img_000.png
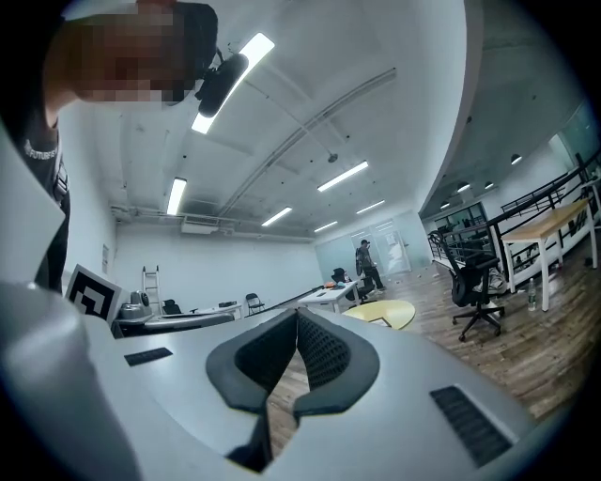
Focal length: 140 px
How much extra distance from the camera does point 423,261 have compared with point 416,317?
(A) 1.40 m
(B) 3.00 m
(B) 3.00 m
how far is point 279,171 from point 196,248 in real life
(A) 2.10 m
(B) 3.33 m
(B) 3.33 m
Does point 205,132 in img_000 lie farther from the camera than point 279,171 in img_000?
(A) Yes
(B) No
(B) No
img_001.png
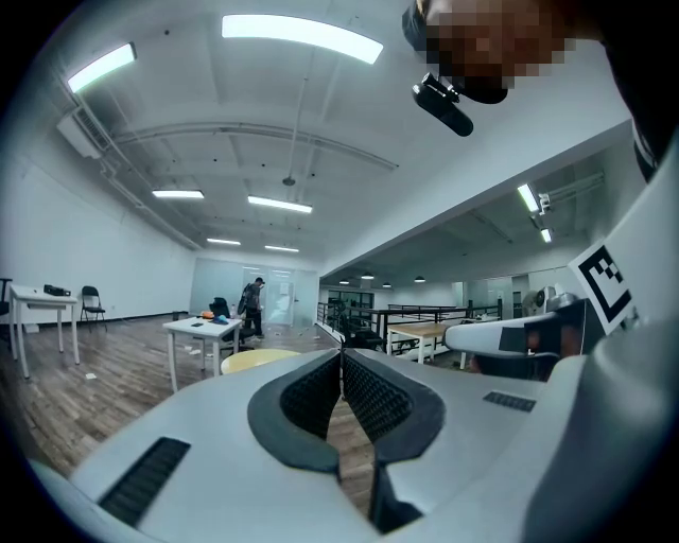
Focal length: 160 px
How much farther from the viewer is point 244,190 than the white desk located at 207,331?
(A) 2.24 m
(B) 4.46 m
(A) 2.24 m
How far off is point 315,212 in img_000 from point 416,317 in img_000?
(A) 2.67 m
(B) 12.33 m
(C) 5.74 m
(C) 5.74 m
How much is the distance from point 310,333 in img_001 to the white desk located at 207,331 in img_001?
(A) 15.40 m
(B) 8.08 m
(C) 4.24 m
(C) 4.24 m
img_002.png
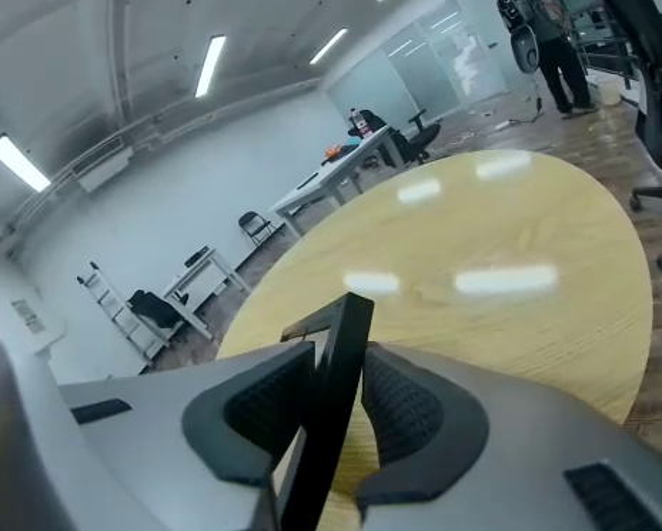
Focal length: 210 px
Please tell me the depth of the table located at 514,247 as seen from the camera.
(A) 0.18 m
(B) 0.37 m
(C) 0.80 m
(A) 0.18 m
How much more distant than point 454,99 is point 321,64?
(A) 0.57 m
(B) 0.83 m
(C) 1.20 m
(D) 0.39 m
(B) 0.83 m
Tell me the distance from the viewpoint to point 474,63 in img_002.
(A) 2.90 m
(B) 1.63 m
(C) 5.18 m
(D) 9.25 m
(A) 2.90 m
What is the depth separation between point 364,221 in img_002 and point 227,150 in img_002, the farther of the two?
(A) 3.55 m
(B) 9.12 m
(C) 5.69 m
(A) 3.55 m
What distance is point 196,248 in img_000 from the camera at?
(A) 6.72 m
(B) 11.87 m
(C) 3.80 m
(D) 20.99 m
(C) 3.80 m
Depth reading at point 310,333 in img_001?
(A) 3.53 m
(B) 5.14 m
(B) 5.14 m
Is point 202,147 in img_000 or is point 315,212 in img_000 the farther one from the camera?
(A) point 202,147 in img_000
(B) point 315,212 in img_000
(B) point 315,212 in img_000
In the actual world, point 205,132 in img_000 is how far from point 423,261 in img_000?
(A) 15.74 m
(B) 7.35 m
(B) 7.35 m
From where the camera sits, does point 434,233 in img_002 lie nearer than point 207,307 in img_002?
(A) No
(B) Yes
(B) Yes
